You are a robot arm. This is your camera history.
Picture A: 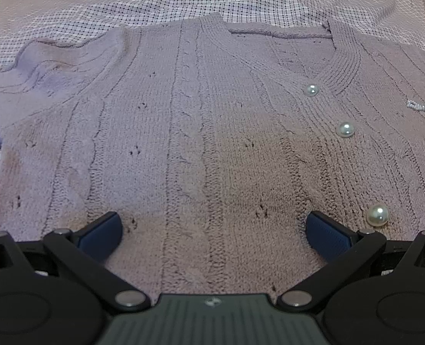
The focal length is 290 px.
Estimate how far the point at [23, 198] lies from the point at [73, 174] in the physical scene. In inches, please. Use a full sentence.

The point at [23, 198] lies at a distance from the point at [73, 174] of about 1.5 in.

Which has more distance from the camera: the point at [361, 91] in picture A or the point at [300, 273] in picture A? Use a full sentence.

Of the point at [300, 273] in picture A and the point at [361, 91] in picture A, the camera is farther from the point at [361, 91] in picture A.

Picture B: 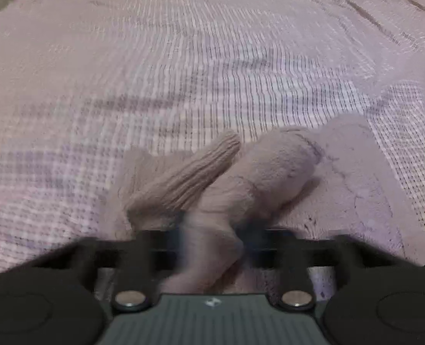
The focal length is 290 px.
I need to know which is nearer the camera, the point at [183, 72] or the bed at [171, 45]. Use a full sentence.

Checking the point at [183, 72] against the bed at [171, 45], the one with less depth is the point at [183, 72].

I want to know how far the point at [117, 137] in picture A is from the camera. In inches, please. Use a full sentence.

The point at [117, 137] in picture A is at a depth of 7.4 in.

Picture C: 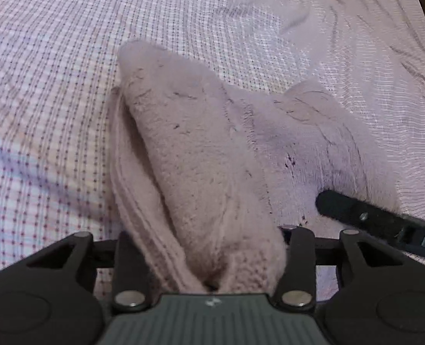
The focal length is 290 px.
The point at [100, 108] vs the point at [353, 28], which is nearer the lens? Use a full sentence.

Of the point at [100, 108] and the point at [353, 28], the shallower in depth is the point at [100, 108].

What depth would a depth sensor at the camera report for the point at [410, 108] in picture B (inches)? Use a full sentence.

The depth at the point at [410, 108] in picture B is 11.2 in.

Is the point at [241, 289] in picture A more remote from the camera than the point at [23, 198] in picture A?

no

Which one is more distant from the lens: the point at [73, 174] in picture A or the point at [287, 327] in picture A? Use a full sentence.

Between the point at [73, 174] in picture A and the point at [287, 327] in picture A, the more distant from the lens is the point at [73, 174] in picture A.

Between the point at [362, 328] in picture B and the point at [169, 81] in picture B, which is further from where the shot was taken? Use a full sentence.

Between the point at [169, 81] in picture B and the point at [362, 328] in picture B, the greater distance from the camera belongs to the point at [169, 81] in picture B.

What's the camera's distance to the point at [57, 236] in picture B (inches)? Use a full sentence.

The distance between the lens and the point at [57, 236] in picture B is 7.5 in.

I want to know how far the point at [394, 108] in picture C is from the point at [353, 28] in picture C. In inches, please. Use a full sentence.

A straight line from the point at [394, 108] in picture C to the point at [353, 28] in picture C would be 9.8 in long.

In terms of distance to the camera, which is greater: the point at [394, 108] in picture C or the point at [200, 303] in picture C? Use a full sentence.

Measured from the camera, the farther of the point at [394, 108] in picture C and the point at [200, 303] in picture C is the point at [394, 108] in picture C.

